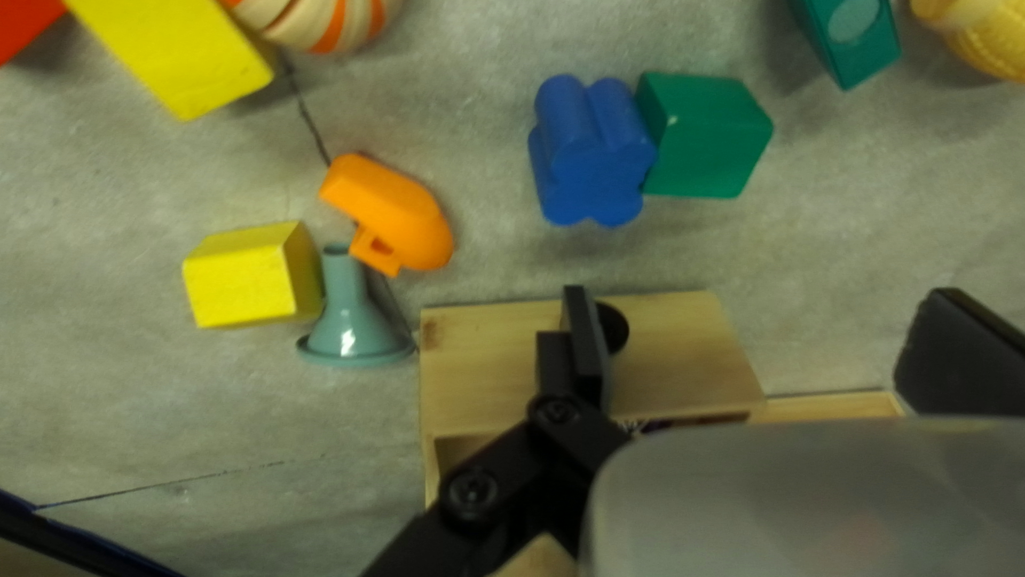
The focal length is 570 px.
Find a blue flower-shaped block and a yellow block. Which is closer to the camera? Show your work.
Blue flower-shaped block: pixel (590, 149), depth: about 18.3 cm
Yellow block: pixel (254, 274), depth: about 21.8 cm
Depths: 18.3 < 21.8
Answer: blue flower-shaped block
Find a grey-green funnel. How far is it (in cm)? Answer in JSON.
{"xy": [350, 320], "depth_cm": 24.8}
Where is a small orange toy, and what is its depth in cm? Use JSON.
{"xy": [390, 215], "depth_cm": 21.1}
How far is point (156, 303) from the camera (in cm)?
26.8
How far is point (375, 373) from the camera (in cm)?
32.9
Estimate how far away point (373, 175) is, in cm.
21.2
